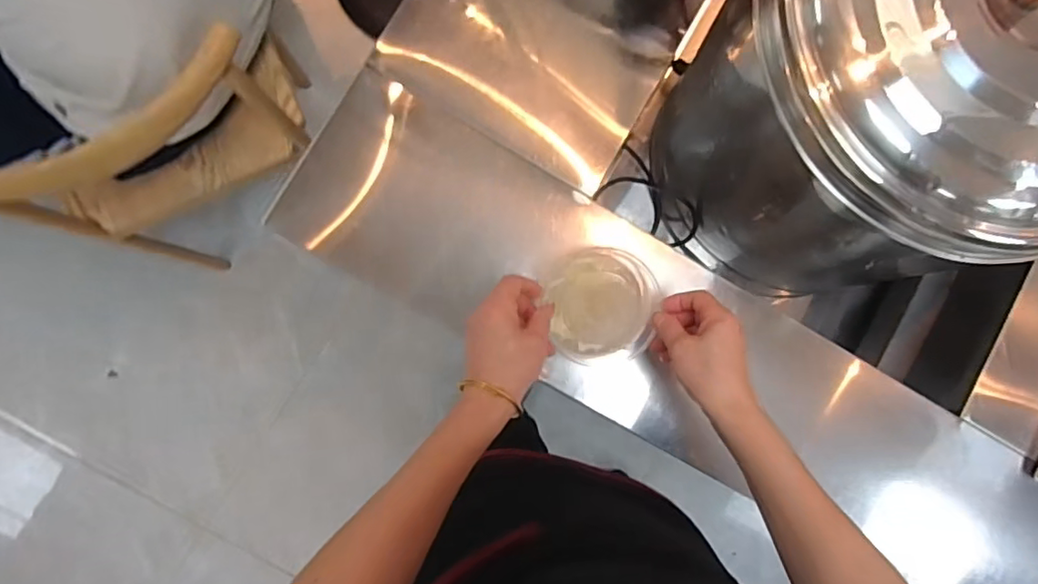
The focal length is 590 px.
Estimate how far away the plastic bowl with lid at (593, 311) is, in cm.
58.4
